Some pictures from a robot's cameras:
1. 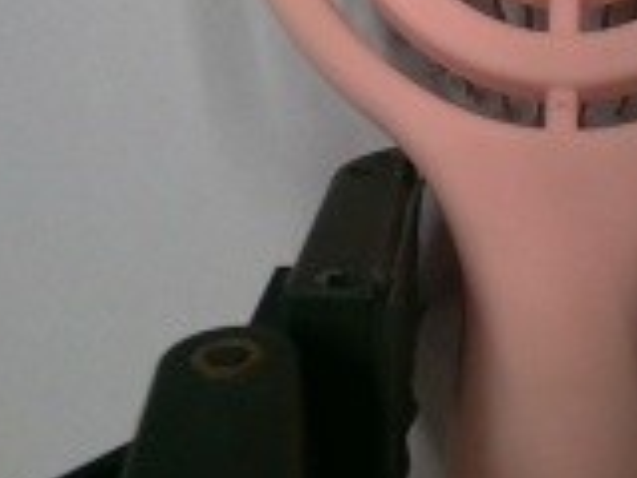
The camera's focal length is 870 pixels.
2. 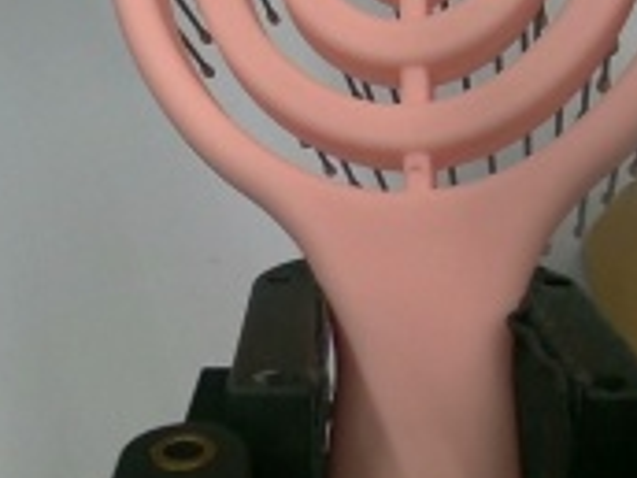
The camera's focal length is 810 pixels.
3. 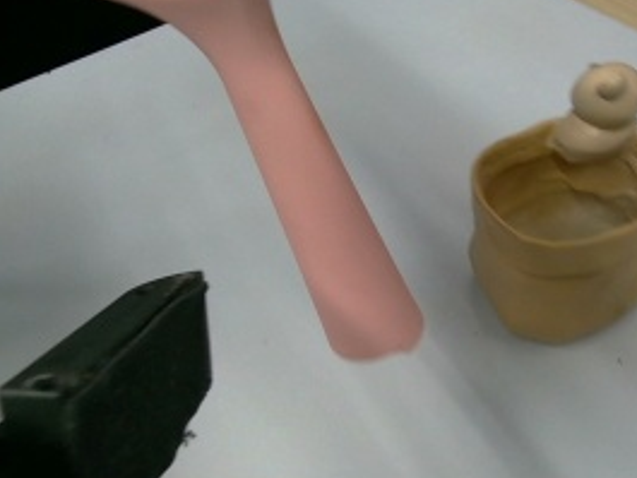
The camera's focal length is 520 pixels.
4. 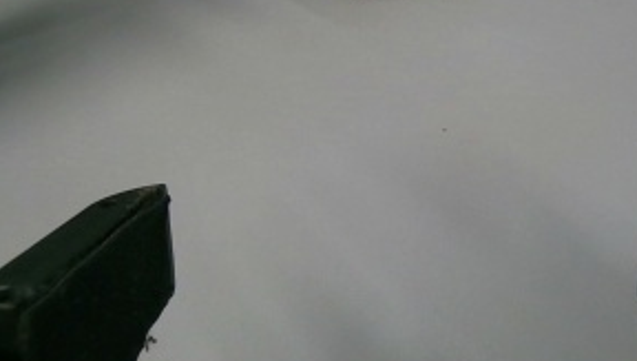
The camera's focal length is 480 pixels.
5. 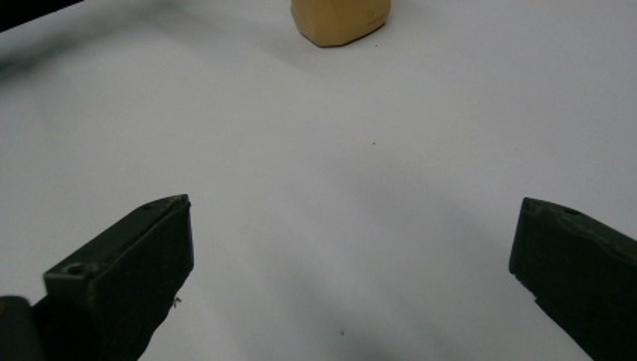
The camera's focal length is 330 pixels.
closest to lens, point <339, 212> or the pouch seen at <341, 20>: point <339, 212>
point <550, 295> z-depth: 7.4 cm
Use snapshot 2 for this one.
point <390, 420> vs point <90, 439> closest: point <390, 420>
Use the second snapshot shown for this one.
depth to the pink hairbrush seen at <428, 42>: 7.8 cm
